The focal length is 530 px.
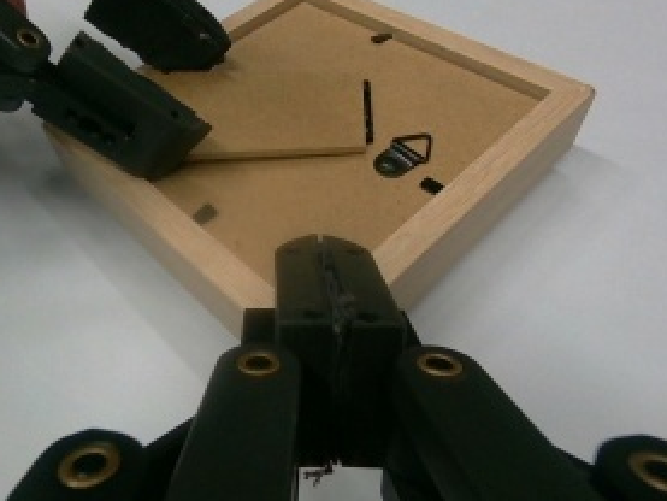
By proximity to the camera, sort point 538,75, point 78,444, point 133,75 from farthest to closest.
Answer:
point 538,75, point 133,75, point 78,444

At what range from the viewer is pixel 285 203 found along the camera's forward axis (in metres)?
0.139

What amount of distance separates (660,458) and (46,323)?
5.79 inches

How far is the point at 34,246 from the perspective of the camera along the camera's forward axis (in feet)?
0.535

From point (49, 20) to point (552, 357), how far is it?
275 mm

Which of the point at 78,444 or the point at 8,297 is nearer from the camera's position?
the point at 78,444

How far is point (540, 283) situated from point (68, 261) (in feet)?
0.468

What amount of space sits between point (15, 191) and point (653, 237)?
0.688 ft

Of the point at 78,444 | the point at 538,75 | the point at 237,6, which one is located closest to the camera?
the point at 78,444

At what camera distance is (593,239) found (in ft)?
0.538

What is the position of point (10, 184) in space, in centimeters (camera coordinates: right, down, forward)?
(-12.0, -2.5, 18.1)

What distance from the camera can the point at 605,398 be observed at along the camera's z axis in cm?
13.4

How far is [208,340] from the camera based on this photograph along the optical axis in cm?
14.2

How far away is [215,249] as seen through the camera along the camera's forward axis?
0.125 m

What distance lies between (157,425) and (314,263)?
0.072m

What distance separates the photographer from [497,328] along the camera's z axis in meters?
0.146

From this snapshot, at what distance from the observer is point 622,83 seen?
210mm

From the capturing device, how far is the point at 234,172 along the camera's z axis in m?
0.146

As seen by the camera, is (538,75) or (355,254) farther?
(538,75)

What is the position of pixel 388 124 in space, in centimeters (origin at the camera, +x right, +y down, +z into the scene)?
(1.6, -3.7, 15.7)

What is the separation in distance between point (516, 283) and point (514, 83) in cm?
6.0

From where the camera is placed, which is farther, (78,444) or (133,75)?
(133,75)

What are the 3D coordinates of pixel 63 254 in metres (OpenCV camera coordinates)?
(-0.088, 0.001, 0.161)
